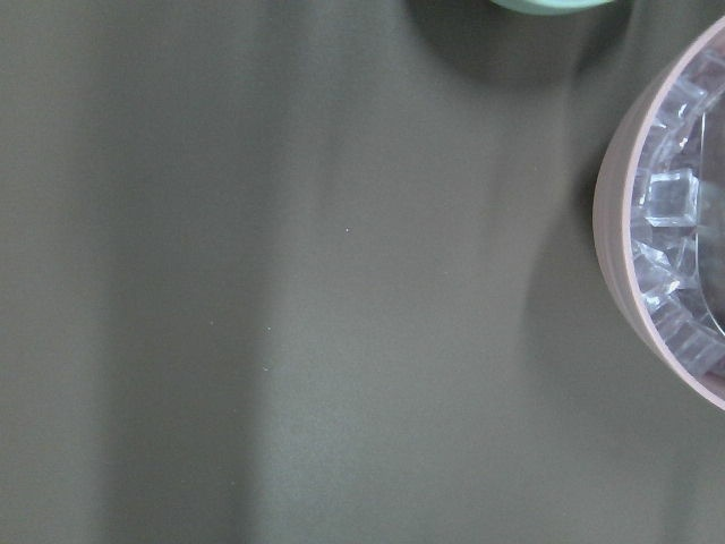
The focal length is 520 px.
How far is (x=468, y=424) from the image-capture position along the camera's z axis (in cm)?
32.5

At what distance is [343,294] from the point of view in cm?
31.3

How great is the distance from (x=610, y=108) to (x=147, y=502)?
0.365 m

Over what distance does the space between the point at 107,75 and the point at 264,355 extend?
0.183 meters

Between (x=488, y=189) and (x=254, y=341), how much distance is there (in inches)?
6.55

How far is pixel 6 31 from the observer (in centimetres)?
28.9

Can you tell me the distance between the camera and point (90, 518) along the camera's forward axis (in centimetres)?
32.0

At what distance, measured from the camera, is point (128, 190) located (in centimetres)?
30.1

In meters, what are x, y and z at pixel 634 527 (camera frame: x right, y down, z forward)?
(0.175, 0.166, 0.337)

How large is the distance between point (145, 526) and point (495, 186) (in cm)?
29.7

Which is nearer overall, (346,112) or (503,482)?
(346,112)

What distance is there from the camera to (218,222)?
306mm

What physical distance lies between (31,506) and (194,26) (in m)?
0.302

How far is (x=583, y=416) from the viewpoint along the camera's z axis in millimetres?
327

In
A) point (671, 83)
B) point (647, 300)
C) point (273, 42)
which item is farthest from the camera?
point (273, 42)

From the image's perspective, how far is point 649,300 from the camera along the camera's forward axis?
247 millimetres

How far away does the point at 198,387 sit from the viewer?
315mm

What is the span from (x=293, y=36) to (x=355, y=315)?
164 mm

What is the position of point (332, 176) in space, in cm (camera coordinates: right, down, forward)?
(-1.8, -5.5, 30.6)

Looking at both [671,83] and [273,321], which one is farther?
[273,321]

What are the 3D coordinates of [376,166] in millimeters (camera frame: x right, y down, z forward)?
(7, -61, 306)

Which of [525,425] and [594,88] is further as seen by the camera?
[525,425]

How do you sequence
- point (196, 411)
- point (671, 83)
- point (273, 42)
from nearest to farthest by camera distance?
point (671, 83), point (273, 42), point (196, 411)
